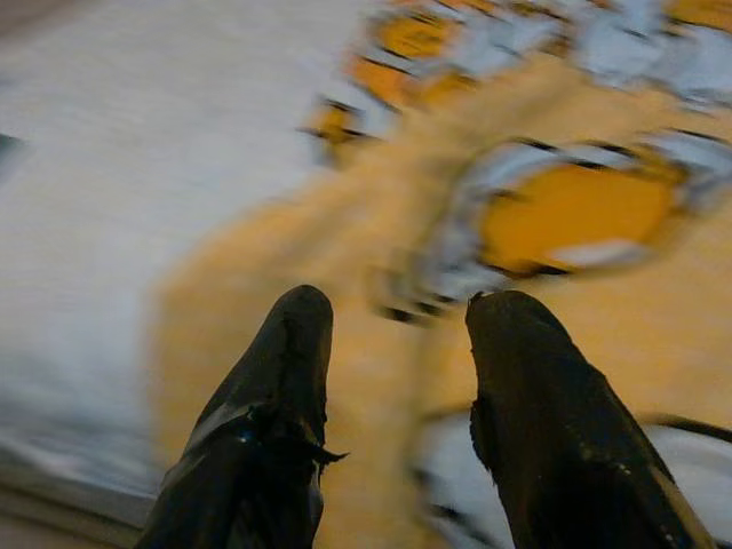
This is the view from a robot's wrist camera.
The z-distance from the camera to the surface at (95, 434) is 32.2 centimetres.
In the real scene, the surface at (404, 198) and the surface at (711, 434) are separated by 19.1 centimetres, point to point.
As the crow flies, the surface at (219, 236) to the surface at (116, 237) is 15.5 centimetres.
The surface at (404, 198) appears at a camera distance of 26.8 centimetres.
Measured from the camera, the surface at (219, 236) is 28.2 centimetres away.
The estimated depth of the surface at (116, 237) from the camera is 38.3 centimetres.
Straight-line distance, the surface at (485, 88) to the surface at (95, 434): 38.8 centimetres.
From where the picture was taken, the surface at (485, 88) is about 36.5 centimetres away.
